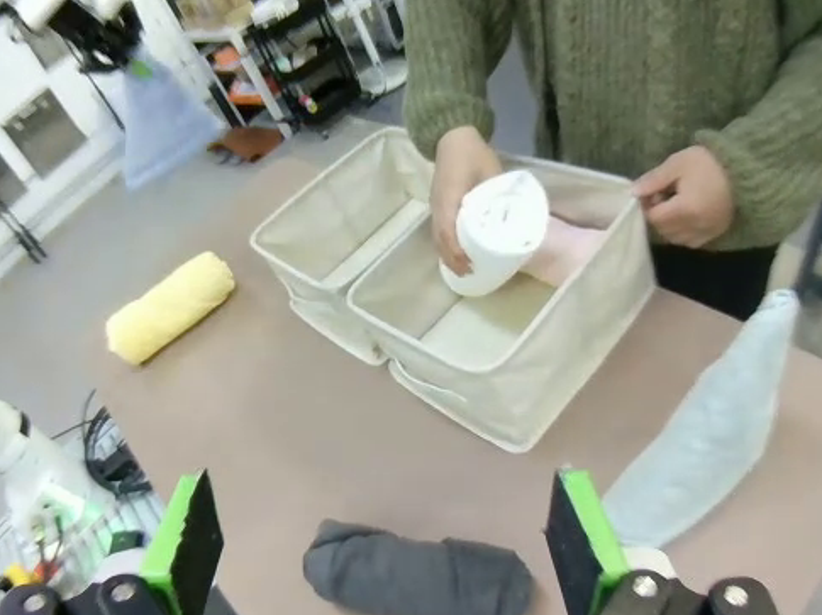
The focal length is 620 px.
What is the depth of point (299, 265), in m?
0.885
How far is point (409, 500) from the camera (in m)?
0.625
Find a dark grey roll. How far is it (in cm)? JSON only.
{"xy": [455, 585], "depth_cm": 47.1}
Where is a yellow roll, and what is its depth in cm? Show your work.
Location: (149, 322)
Opposite edges: (112, 350), (228, 267)
Size in the image = √((228 − 112)² + (350 − 267)²) = 143 px
Physical size ≈ 23.0 cm
Distance = focal length × physical size / size in the image = 620 × 23.0 / 143 = 99.7 cm
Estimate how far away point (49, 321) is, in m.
3.158
